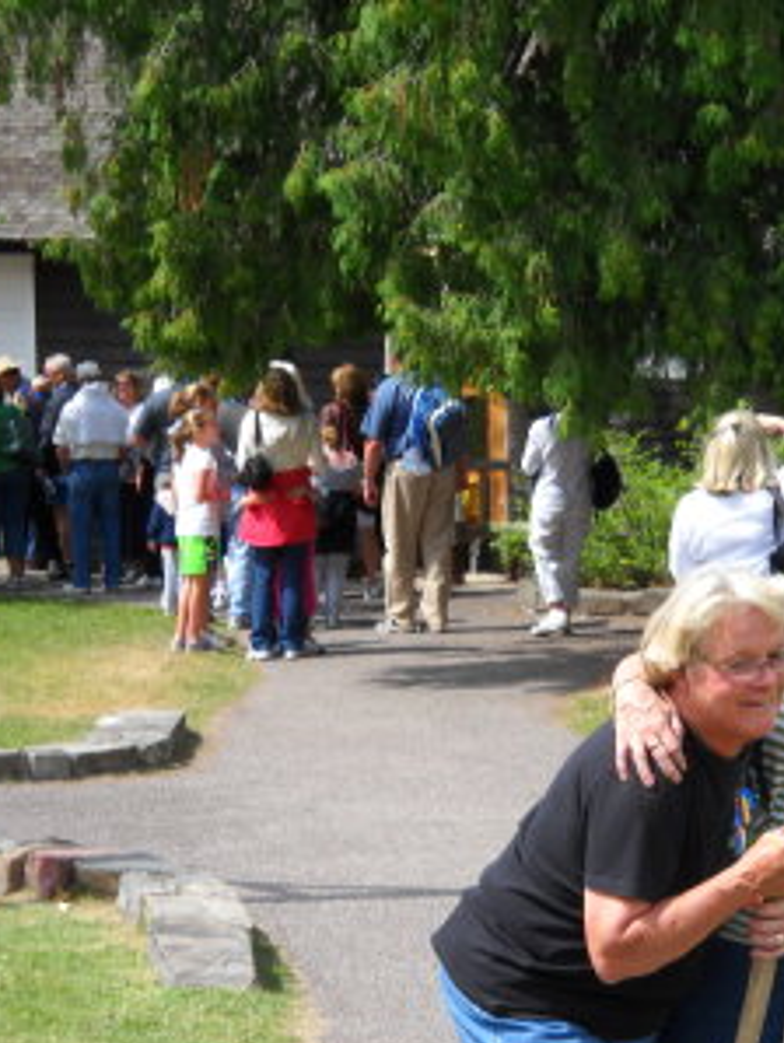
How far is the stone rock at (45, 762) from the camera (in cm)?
1533.6
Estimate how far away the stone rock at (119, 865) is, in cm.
1178.1
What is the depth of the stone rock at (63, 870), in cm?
1178.1
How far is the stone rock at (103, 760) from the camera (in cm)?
1552.3
